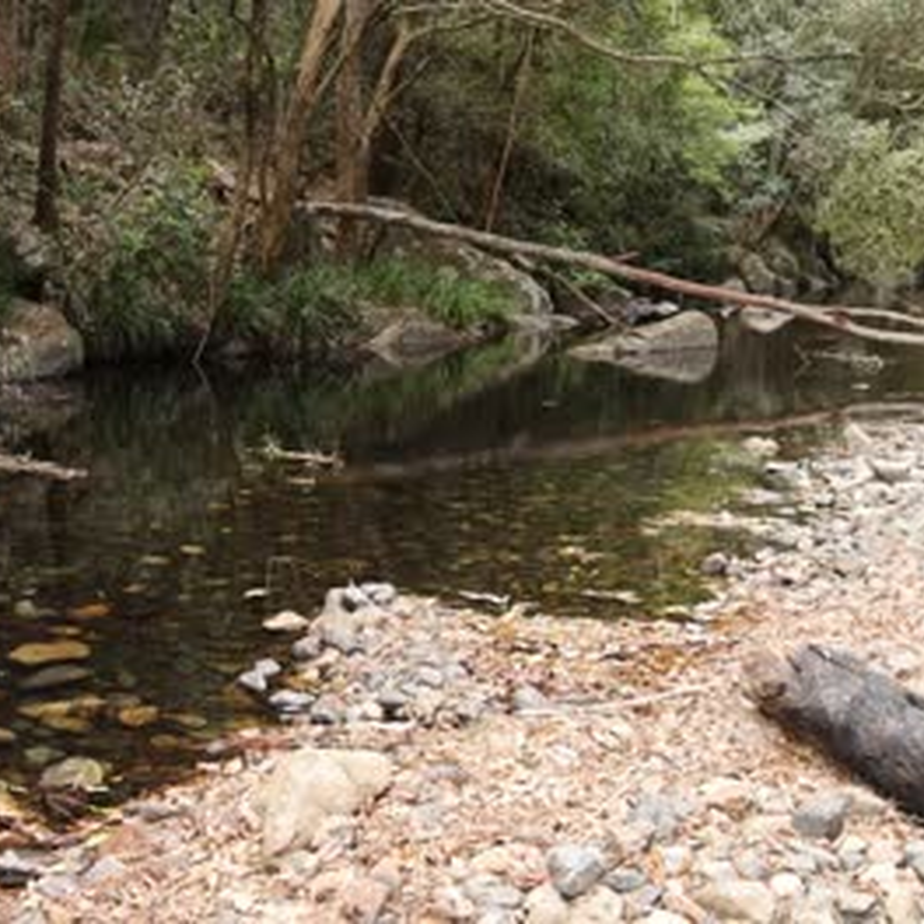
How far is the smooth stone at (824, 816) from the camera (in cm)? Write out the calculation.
Edges: (791, 815), (848, 815)
True span: about 15.7 cm
Span in the image = 848 - 791 = 57 px
Focal length: about 1300 px
Depth = focal length * true span / span in the image = 1300 * 15.7 / 57 = 358.1 cm
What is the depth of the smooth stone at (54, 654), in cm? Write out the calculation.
Edges: (8, 658), (90, 647)
True span: about 34.7 cm
Span in the image = sqrt((90 - 8)^2 + (658 - 647)^2) = 83 px
Depth = focal length * true span / span in the image = 1300 * 34.7 / 83 = 543.5 cm
